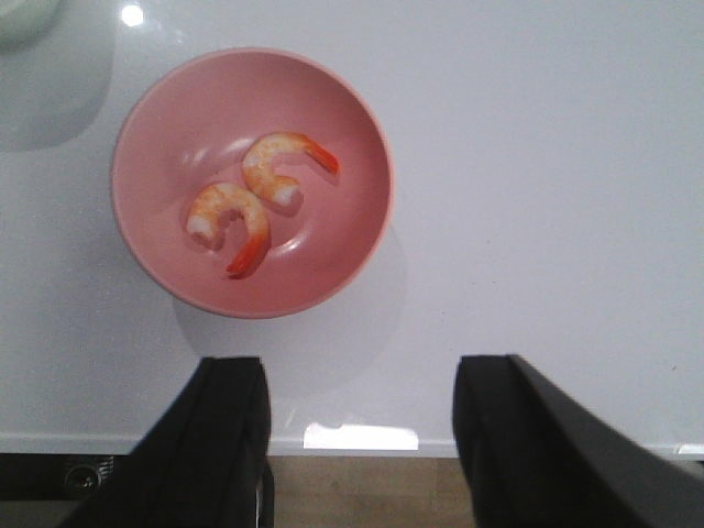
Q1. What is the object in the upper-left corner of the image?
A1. It is a pale, rounded object that is only partly in view.

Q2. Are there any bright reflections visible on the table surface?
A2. Yes, bright reflections of light appear on the table, including one along its near edge.

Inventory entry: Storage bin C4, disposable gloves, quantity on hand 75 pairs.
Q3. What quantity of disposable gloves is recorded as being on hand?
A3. 75 pairs

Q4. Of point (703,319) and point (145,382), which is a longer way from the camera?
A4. point (703,319)

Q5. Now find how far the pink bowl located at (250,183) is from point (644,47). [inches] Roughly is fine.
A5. 12

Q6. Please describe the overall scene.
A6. A pink bowl holding two shrimp rests on a pale table, with a pale, rounded object partly visible in the upper-left corner. Two dark gripper fingers extend into view from the bottom, and a brown surface is visible below the table edge.

